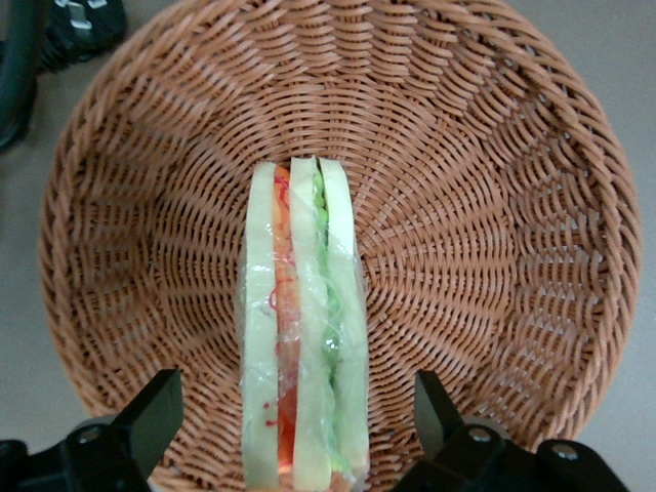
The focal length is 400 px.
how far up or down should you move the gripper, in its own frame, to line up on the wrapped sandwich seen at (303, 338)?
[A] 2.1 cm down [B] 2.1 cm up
B
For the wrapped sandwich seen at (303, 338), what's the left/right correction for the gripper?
0.2 cm right
